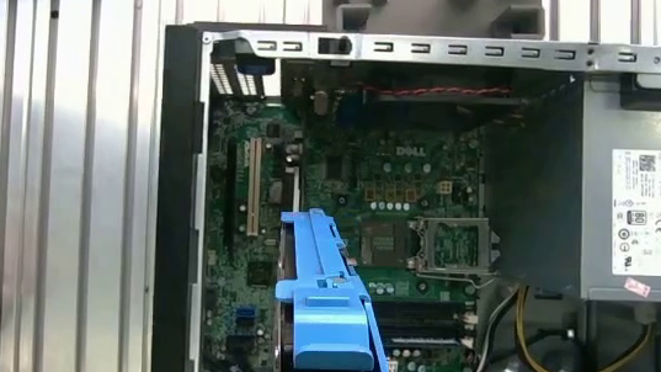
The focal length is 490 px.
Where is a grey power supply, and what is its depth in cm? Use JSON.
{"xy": [635, 208], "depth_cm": 29.9}
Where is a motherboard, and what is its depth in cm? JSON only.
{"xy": [389, 208], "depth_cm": 43.2}
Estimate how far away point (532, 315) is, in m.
0.45
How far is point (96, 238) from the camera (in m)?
0.46
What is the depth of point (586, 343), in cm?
44.4
